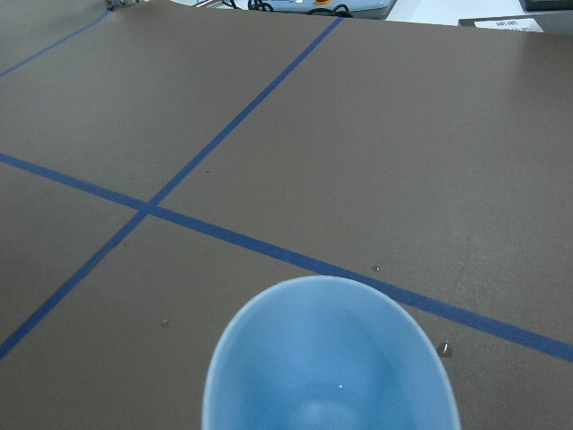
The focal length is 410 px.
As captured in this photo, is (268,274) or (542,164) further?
(542,164)

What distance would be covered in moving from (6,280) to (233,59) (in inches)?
13.83

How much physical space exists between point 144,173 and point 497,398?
317mm

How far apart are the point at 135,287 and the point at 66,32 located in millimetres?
561

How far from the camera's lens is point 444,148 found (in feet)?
1.15

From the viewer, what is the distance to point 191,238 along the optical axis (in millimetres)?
313

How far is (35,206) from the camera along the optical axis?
1.184 feet

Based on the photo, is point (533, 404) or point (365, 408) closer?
point (365, 408)

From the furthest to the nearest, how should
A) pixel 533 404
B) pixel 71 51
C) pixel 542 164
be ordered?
pixel 71 51 > pixel 542 164 > pixel 533 404

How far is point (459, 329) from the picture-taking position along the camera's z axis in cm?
23.8

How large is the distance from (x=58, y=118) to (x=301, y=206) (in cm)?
32.2

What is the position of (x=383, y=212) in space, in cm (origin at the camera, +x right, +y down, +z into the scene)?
(7.2, -0.2, 30.8)

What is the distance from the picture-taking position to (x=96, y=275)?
29.9 cm

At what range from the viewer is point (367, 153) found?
357 millimetres

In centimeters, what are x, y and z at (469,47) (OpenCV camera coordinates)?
(20.7, -19.0, 46.7)

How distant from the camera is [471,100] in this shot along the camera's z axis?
1.293ft

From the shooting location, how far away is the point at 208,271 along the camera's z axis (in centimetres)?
28.9

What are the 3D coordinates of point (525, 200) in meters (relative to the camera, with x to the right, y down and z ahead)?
(0.173, -0.010, 0.299)

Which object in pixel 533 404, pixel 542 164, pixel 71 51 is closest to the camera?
pixel 533 404

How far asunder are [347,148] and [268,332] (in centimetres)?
23.3

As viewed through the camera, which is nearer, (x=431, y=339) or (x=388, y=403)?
(x=388, y=403)

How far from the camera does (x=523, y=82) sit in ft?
1.33

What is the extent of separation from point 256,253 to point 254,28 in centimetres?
40.3
